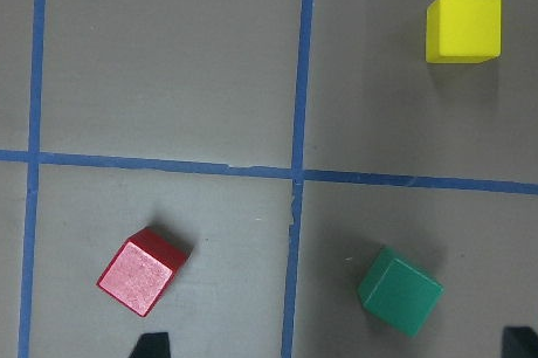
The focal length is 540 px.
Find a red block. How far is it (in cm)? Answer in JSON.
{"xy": [147, 262], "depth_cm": 44.1}
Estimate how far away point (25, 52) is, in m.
0.486
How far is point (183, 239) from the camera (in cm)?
49.2
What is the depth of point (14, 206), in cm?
49.1
